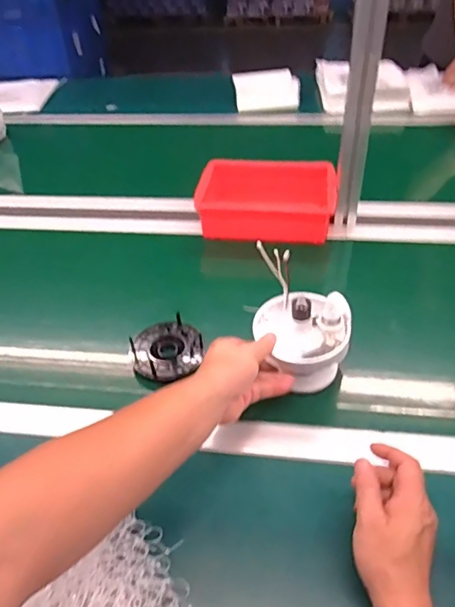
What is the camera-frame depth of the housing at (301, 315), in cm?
63.5
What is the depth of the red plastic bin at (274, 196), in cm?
91.1
